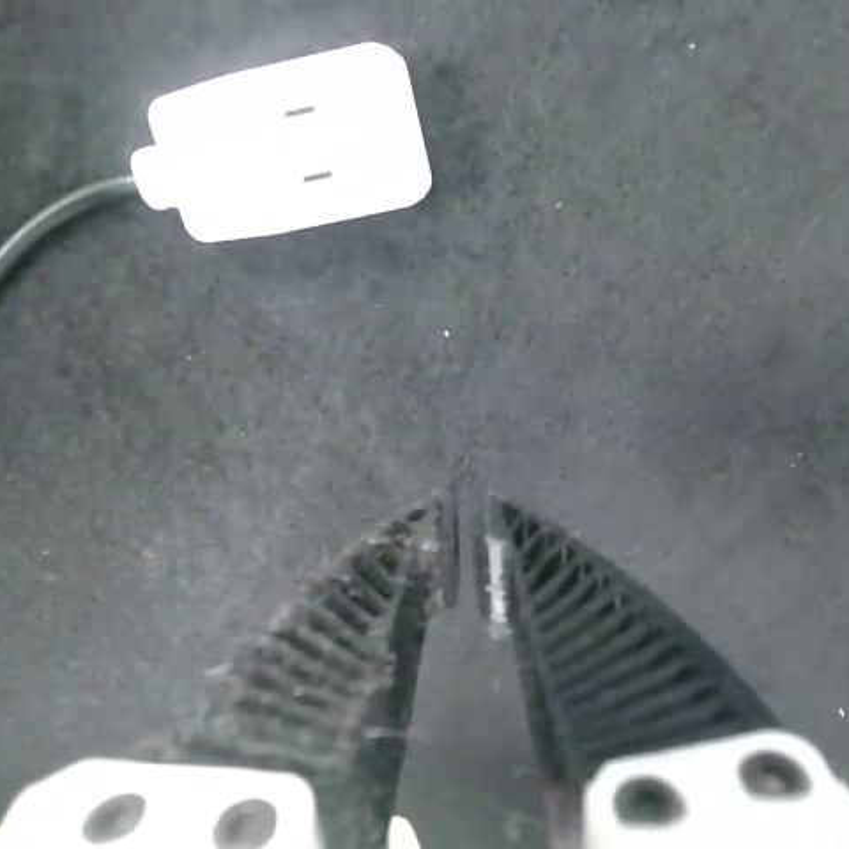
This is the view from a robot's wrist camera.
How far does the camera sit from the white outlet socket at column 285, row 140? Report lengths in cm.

15 cm

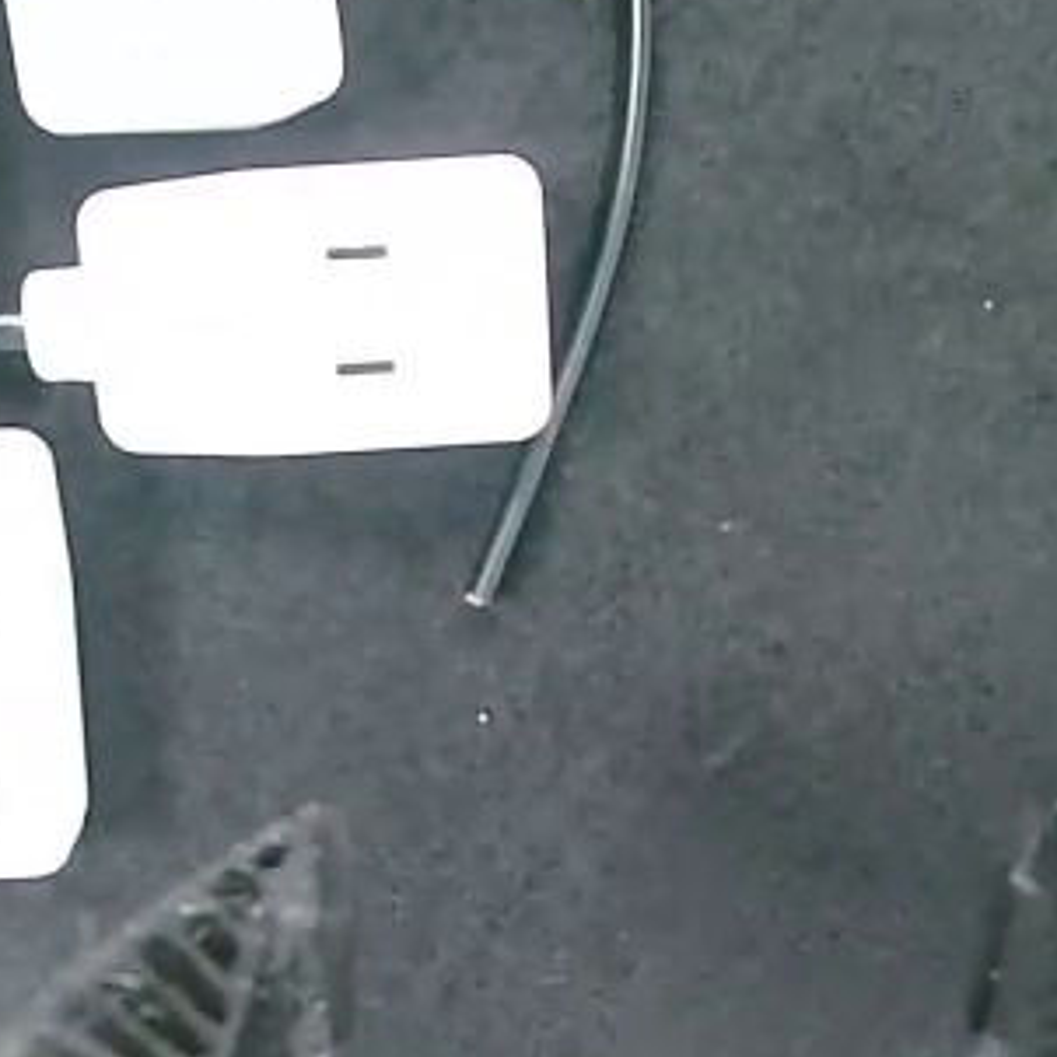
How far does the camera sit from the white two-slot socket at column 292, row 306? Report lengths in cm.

17 cm

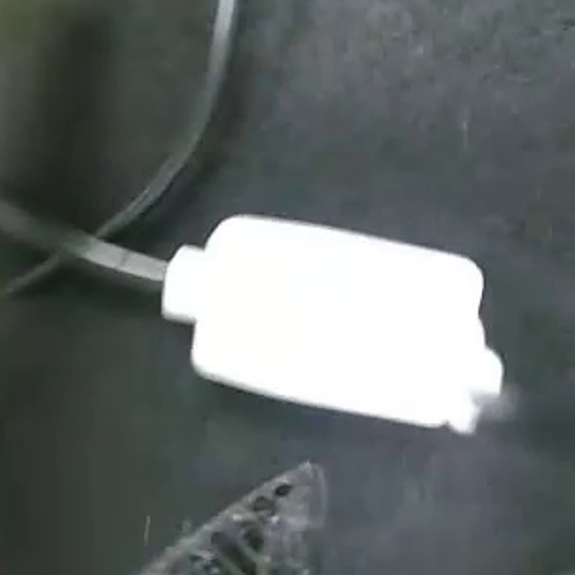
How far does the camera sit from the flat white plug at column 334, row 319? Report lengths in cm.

15 cm

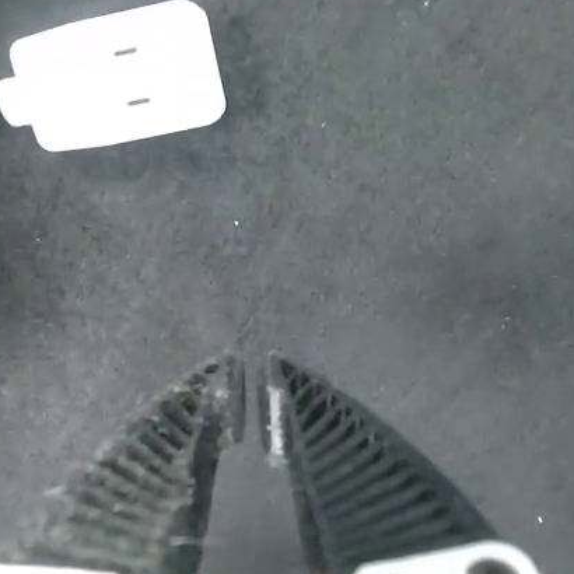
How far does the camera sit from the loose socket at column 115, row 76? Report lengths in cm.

16 cm

